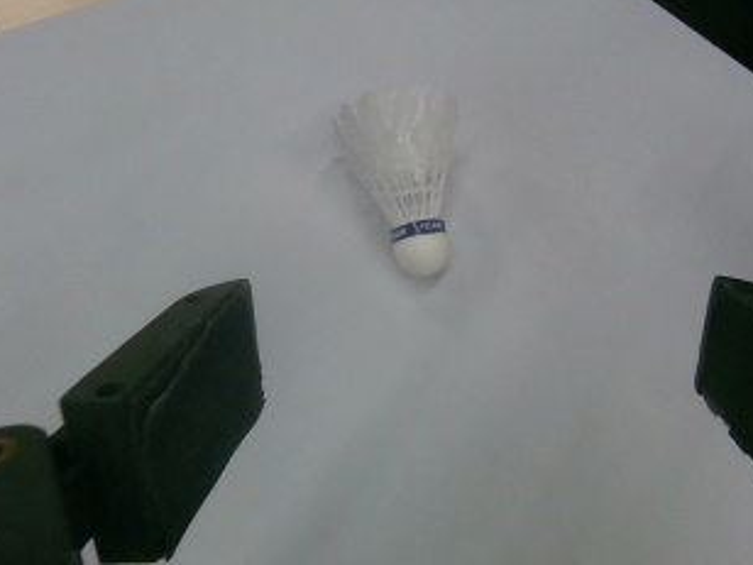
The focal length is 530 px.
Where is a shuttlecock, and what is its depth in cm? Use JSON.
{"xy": [407, 187], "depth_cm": 24.0}
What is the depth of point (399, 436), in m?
0.22
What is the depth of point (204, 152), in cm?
25.4
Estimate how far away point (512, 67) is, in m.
0.34
